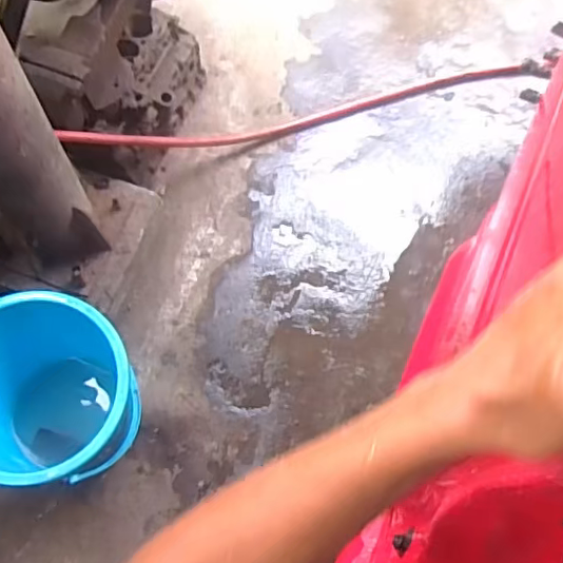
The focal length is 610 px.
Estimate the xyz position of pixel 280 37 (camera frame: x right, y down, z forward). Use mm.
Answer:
(-6, -639, 1706)

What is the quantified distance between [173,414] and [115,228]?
17.29 inches

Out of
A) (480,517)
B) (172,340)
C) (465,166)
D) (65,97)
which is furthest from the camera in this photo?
(465,166)

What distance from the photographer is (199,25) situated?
1727mm

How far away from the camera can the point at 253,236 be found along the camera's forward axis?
148.9 cm

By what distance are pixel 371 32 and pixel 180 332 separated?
96.3cm

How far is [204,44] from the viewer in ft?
5.56

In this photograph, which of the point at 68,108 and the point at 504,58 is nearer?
the point at 68,108

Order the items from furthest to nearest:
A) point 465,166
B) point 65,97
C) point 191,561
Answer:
point 465,166, point 65,97, point 191,561

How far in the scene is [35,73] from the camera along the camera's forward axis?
1192 mm

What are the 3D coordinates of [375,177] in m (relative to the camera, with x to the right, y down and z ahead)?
(0.229, -0.248, 1.551)

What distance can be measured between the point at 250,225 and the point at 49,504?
0.78 metres

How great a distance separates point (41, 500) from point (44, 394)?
21.8 centimetres

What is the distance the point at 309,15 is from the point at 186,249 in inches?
29.29

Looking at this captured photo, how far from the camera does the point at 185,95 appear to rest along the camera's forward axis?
5.139 ft

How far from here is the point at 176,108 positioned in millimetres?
1520

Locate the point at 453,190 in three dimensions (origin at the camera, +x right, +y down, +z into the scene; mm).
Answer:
(416, -214, 1538)

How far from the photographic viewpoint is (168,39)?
4.816ft

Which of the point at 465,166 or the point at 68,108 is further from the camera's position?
the point at 465,166

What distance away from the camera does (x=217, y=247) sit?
147.8cm

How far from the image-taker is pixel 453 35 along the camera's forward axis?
173.2 cm

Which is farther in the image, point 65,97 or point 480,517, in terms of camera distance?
point 65,97

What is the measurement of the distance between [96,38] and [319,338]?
0.78 metres
